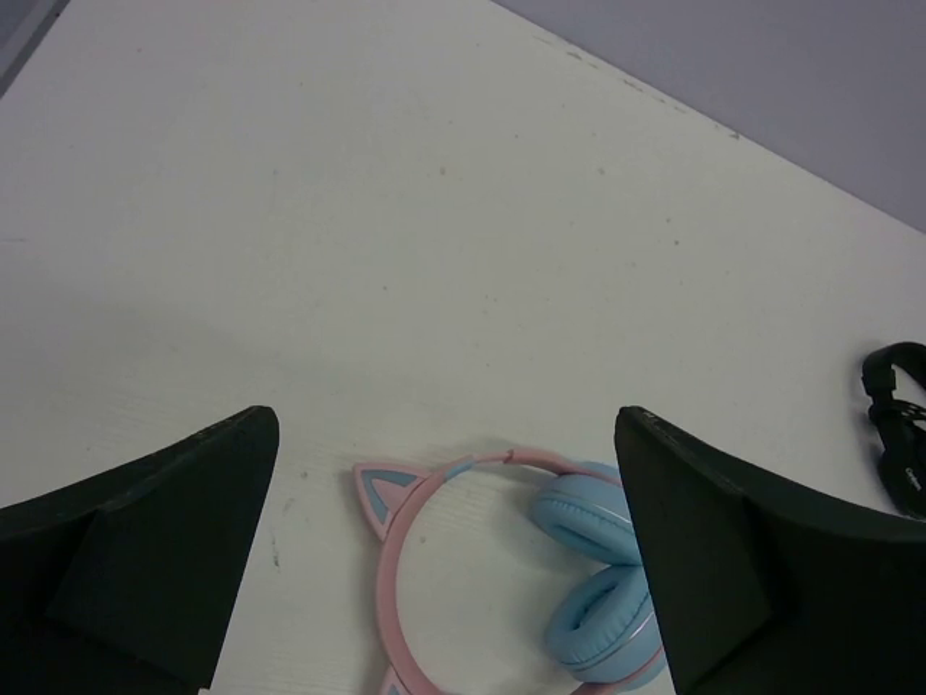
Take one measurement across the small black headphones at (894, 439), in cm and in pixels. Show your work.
Physical size ≈ 16.5 cm
Opposite edges: (894, 345), (894, 503)
Apparent size = 503 - 345 = 158 px
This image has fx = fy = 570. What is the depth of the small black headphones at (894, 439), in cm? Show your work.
Depth = focal length * physical size / apparent size = 570 * 16.5 / 158 = 59.5 cm
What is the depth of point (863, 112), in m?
0.64
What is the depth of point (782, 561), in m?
0.07
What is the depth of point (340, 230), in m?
0.43
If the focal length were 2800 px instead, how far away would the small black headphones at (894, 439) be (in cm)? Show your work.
Depth = focal length * physical size / apparent size = 2800 * 16.5 / 158 = 292.4 cm
